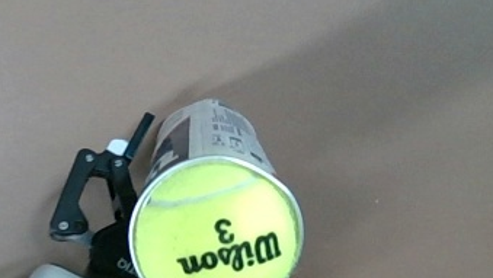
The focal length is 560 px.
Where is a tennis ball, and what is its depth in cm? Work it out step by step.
Location: (214, 230)
Endpoints: (140, 202), (289, 274)
Span in the image = sqrt((289 - 140)^2 + (274 - 202)^2) = 165 px
True span: about 6.9 cm
Distance from the camera = focal length * true span / span in the image = 560 * 6.9 / 165 = 23.4 cm
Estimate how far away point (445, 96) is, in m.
0.420
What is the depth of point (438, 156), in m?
0.435
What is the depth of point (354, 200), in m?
0.449
